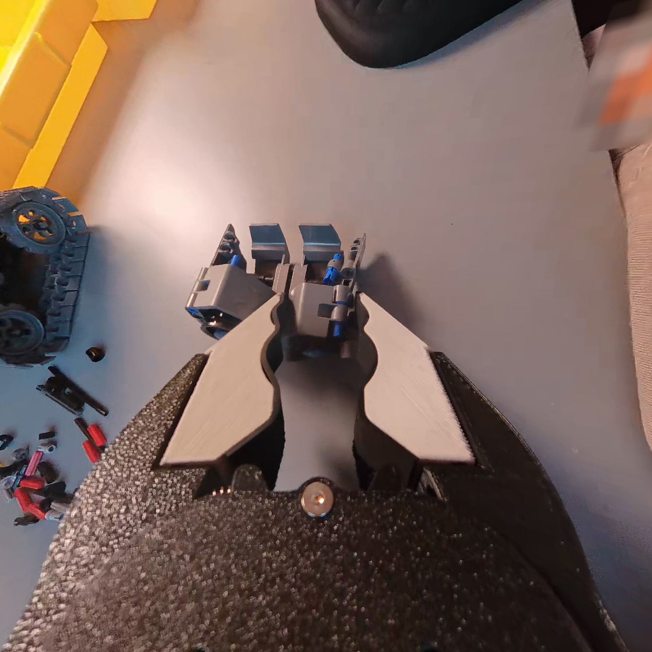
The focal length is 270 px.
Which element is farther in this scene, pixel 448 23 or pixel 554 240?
pixel 448 23

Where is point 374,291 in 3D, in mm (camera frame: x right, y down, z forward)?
(29, -21, 164)

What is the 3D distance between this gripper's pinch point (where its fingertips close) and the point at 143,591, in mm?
127

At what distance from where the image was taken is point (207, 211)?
7.91 inches

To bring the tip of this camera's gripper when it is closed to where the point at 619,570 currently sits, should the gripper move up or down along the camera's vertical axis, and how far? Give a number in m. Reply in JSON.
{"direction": "down", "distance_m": 0.119}

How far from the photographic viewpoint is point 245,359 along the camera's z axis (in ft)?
0.302

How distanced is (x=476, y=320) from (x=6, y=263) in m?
0.317

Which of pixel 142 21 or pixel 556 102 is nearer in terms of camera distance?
pixel 556 102

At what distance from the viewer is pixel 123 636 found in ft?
0.123

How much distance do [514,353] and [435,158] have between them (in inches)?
4.96

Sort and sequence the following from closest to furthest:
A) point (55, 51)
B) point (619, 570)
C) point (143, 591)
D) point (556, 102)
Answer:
point (143, 591) → point (619, 570) → point (556, 102) → point (55, 51)

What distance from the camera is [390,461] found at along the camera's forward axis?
2.74 inches

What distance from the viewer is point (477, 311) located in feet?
0.490

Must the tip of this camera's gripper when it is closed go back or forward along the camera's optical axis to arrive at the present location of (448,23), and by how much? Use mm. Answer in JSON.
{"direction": "forward", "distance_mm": 22}

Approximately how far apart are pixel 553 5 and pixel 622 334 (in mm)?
211

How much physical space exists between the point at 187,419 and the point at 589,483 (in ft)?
0.564

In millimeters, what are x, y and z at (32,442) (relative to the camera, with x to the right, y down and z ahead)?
(-209, 83, 194)

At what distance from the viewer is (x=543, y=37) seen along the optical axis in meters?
0.171

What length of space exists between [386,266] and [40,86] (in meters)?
0.299

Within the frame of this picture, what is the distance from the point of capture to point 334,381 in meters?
0.159

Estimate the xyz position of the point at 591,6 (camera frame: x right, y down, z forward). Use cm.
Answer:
(16.8, -20.2, 17.4)

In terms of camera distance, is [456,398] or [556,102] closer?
[456,398]

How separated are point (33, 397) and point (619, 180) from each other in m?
0.399

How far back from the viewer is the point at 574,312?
0.139 metres

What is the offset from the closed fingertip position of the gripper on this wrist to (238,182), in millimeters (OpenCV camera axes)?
(-64, -91, 47)

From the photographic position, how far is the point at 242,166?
0.202 metres

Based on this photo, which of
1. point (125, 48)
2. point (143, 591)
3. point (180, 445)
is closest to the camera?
point (143, 591)
